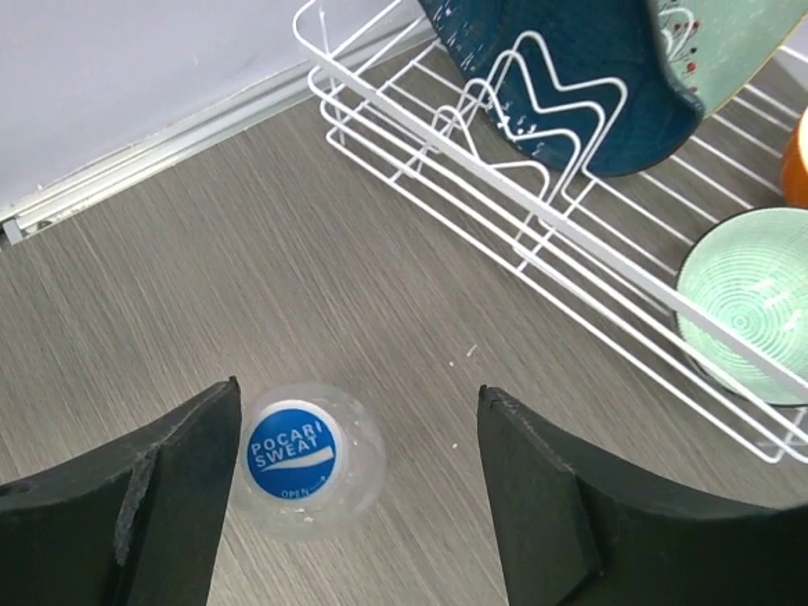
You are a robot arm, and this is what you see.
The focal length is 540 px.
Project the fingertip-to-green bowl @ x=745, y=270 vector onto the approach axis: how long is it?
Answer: Approximately 0.154 meters.
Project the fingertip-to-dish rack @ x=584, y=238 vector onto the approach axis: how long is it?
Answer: Approximately 0.127 meters.
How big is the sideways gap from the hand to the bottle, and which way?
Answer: About 0.011 meters left, I think.
